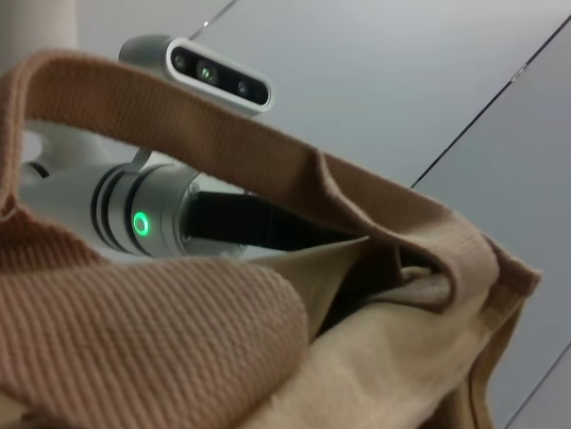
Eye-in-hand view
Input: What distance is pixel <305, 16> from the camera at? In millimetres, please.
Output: 909 mm
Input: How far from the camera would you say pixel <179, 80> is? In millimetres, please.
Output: 355 mm
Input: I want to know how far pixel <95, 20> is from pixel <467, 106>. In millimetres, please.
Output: 604 mm
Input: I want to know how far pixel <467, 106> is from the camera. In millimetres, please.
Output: 1069 mm
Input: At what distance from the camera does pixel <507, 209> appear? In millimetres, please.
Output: 889 mm
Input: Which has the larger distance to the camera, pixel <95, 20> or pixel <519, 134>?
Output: pixel <519, 134>
